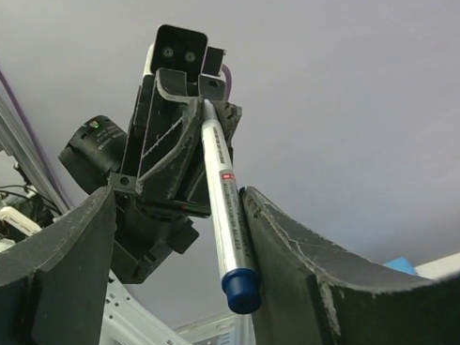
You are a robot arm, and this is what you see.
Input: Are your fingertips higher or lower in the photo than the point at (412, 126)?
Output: lower
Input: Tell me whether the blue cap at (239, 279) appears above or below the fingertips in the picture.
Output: below
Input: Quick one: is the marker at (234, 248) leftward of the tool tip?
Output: no
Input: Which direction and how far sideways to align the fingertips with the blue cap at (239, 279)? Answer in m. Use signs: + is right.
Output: 0.017
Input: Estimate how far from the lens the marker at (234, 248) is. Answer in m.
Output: 0.115
